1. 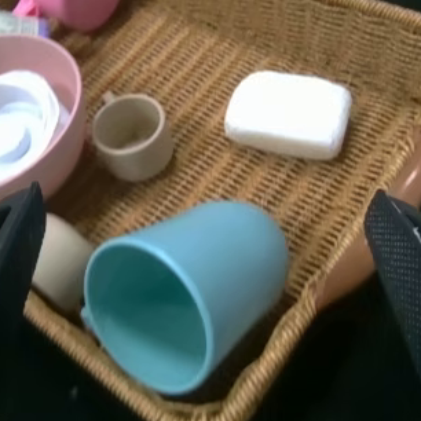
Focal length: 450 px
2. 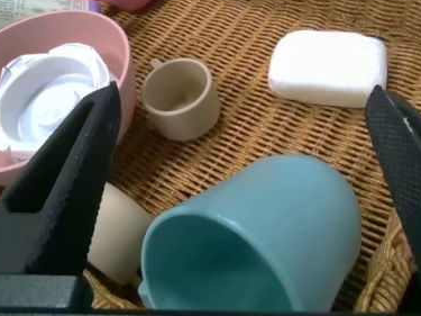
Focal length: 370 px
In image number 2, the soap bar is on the right.
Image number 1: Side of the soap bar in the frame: right.
